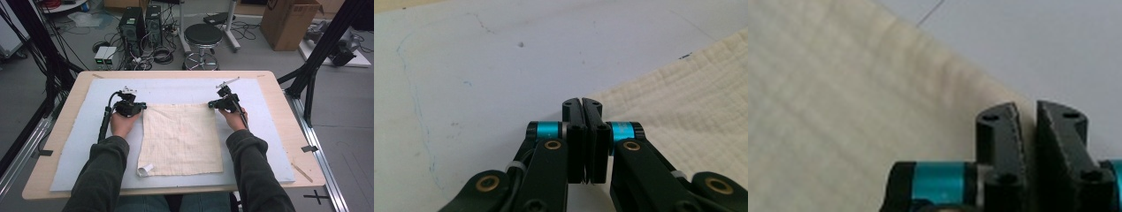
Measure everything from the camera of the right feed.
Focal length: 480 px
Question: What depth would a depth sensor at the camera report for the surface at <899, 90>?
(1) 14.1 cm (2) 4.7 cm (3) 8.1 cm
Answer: (1) 14.1 cm

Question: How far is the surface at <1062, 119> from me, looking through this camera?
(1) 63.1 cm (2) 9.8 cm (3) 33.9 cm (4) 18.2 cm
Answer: (2) 9.8 cm

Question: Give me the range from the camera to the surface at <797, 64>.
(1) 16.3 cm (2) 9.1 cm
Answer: (1) 16.3 cm

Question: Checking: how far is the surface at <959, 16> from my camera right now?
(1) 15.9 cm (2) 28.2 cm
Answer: (1) 15.9 cm

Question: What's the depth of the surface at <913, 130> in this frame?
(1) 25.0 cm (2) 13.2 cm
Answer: (2) 13.2 cm

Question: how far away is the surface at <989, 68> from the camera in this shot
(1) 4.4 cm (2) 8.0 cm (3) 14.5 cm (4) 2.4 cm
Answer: (3) 14.5 cm

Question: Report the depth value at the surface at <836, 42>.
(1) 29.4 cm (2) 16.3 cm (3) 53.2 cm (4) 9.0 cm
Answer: (2) 16.3 cm

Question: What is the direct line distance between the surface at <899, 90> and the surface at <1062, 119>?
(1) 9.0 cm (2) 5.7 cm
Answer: (2) 5.7 cm

